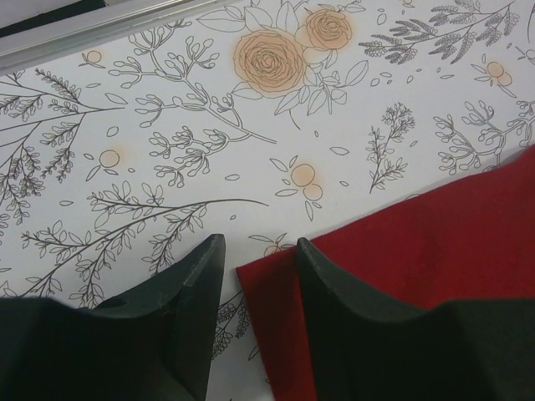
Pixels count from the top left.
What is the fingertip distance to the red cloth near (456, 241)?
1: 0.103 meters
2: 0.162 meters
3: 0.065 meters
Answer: 1: 0.103 meters
